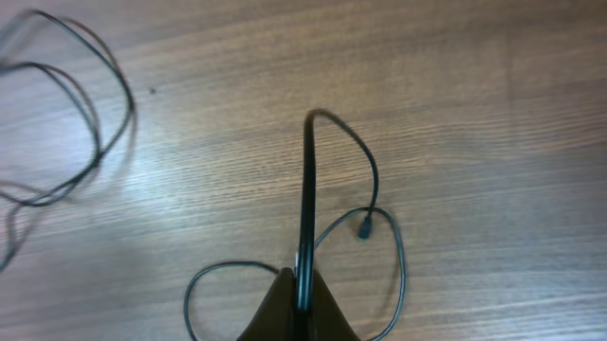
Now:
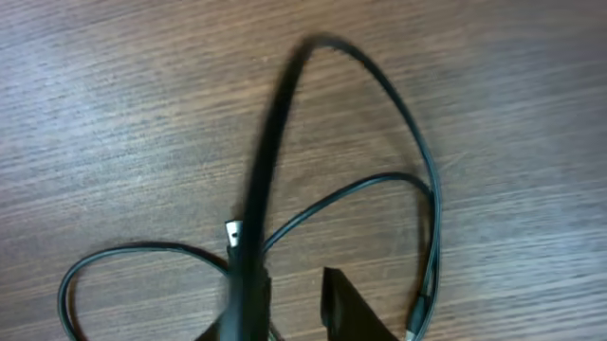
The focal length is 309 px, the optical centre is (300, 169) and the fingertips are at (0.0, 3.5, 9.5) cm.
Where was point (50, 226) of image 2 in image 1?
[188, 245]
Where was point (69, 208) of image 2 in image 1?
[201, 235]
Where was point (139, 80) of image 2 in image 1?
[253, 170]
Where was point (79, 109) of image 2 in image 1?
[219, 181]
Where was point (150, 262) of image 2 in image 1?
[240, 272]
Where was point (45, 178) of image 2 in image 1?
[192, 216]
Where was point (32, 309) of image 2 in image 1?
[167, 294]
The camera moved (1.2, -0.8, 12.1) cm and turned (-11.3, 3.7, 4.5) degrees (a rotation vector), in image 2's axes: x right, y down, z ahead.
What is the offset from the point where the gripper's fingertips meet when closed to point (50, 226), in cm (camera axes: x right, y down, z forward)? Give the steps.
Same point in image 1: (188, 245)
Lens distortion: small
Corrected for the turn = (188, 245) rotated by (11.3, -3.7, -4.5) degrees = (173, 193)
Disparity in x = 173 - 50 = 123 px
Pixels from centre = 173 - 300 = -127 px
Depth = (focal length * move right - pixels from centre * move ahead) / disparity = (309 * 1.2 - (-127) * 12.1) / 123 = (370.8 - (-1536.7)) / 123 = 1907.5 / 123 = 15.5 cm
Right of the camera: about -12.7 cm
Down from the camera: about 2.9 cm
From the fingertips = (right, down, depth) - fingertips = (-12.7, 2.9, 15.5) - (0.0, 3.5, 9.5) = (-12.7, -0.6, 6.0) cm
If I closed now, would that point be between the fingertips? no
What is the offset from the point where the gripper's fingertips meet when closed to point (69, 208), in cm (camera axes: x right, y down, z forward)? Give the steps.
Same point in image 1: (201, 235)
Lens distortion: small
Corrected for the turn = (201, 235) rotated by (11.3, -3.7, -4.5) degrees = (184, 182)
Disparity in x = 184 - 69 = 115 px
Pixels from centre = 184 - 300 = -116 px
Depth = (focal length * move right - pixels from centre * move ahead) / disparity = (309 * 1.2 - (-116) * 12.1) / 115 = (370.8 - (-1403.6)) / 115 = 1774.4 / 115 = 15.4 cm
Right of the camera: about -11.7 cm
Down from the camera: about 2.0 cm
From the fingertips = (right, down, depth) - fingertips = (-11.7, 2.0, 15.4) - (0.0, 3.5, 9.5) = (-11.7, -1.5, 5.9) cm
If I closed now, would that point be between the fingertips? no
